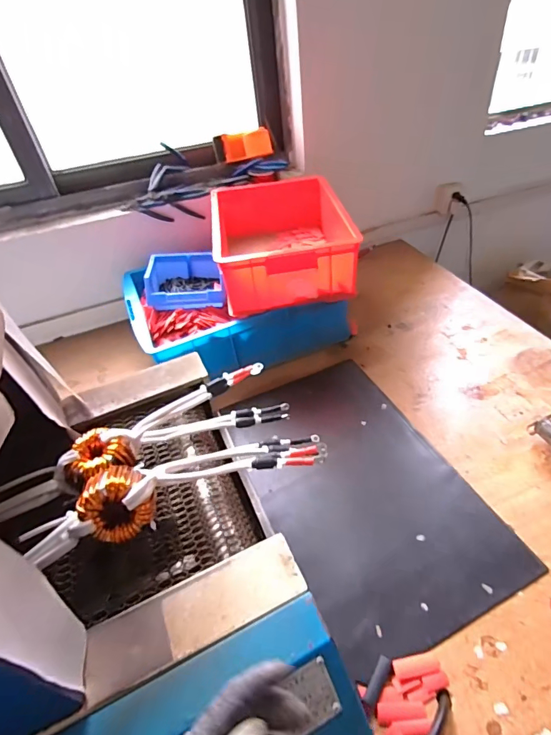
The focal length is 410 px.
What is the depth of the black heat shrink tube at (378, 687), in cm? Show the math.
Edges: (389, 658), (366, 710)
Real span ≈ 7.8 cm
Apparent span = √((389 − 366)² + (710 − 658)²) = 57 px
Distance = focal length × real span / apparent span = 410 × 7.8 / 57 = 56.1 cm
